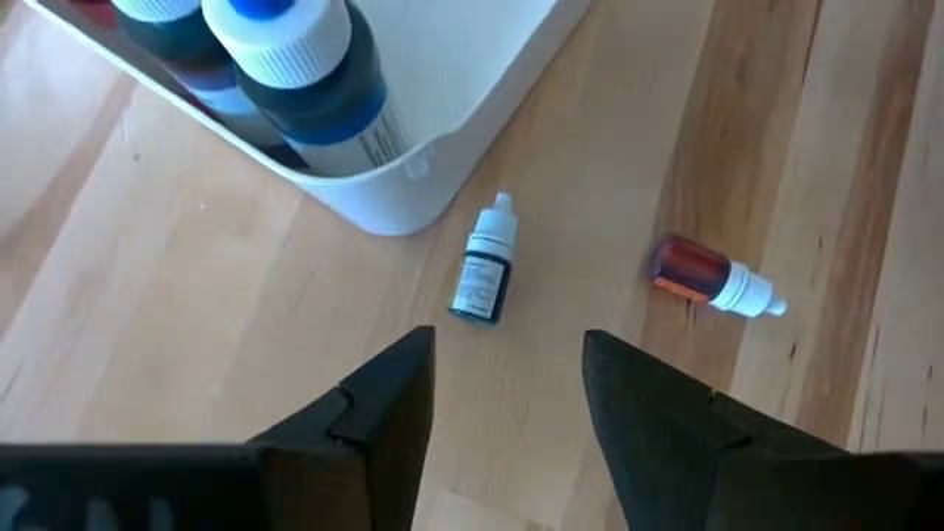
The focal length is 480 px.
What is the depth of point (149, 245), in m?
0.189
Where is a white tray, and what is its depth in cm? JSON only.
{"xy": [466, 50], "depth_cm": 20.1}
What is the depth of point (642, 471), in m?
0.080
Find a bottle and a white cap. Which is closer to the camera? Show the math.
Bottle: pixel (696, 273), depth ~ 16.8 cm
White cap: pixel (283, 37), depth ~ 9.5 cm
Comparison: 9.5 < 16.8
Closer: white cap
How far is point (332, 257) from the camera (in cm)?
18.7
